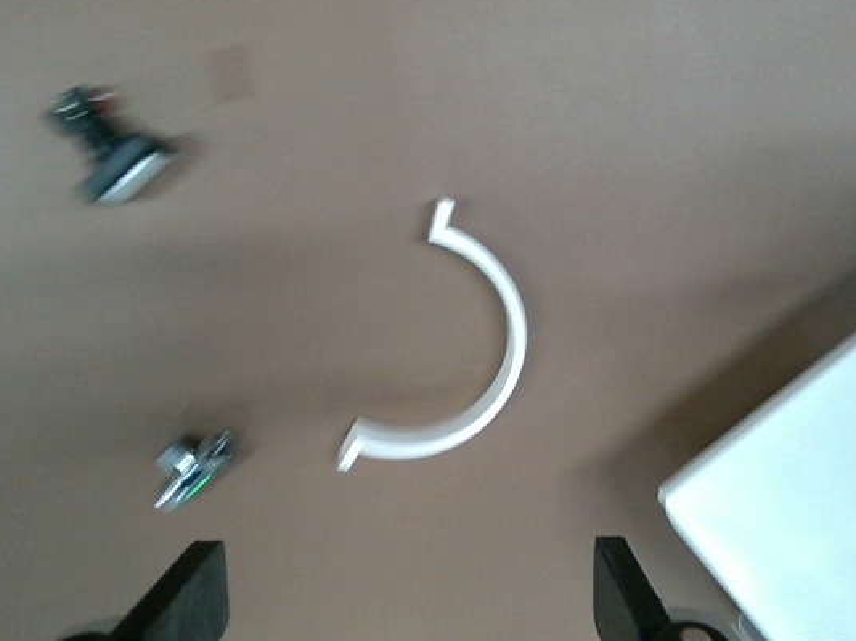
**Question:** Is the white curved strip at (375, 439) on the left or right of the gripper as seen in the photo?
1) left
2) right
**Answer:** 1)

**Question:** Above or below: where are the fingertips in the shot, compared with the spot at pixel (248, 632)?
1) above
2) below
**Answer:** 1)

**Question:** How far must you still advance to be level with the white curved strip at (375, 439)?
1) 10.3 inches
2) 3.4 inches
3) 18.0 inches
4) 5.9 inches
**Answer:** 1)

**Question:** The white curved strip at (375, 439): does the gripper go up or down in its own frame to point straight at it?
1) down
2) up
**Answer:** 1)

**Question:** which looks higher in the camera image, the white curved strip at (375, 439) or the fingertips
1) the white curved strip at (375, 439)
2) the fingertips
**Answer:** 1)

